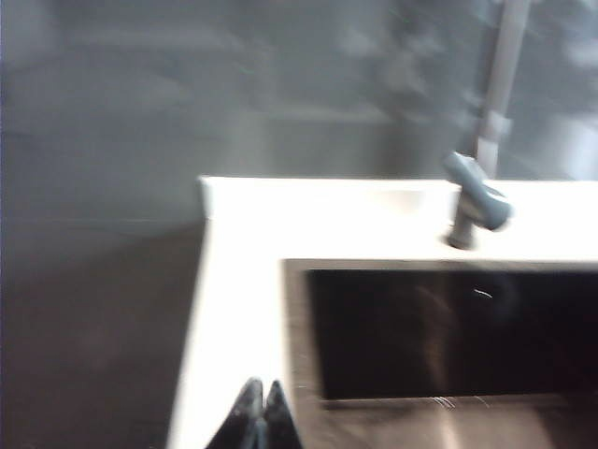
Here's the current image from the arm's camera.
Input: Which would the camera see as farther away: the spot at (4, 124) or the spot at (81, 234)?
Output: the spot at (81, 234)
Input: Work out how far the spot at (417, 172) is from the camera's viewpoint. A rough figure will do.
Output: about 0.60 meters
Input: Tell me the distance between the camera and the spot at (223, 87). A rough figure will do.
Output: about 0.52 meters
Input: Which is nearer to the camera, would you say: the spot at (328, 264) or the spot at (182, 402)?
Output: the spot at (182, 402)
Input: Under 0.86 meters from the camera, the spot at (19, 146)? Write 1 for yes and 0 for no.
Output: 1
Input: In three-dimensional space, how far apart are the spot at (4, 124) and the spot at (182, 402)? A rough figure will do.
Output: about 0.42 meters
